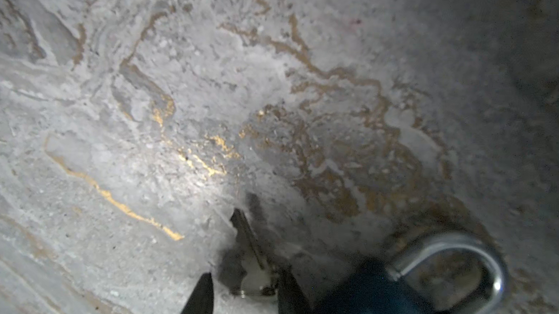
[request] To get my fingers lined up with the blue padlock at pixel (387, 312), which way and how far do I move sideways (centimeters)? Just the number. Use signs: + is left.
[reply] -4.8
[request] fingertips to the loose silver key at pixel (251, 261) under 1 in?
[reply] Yes.
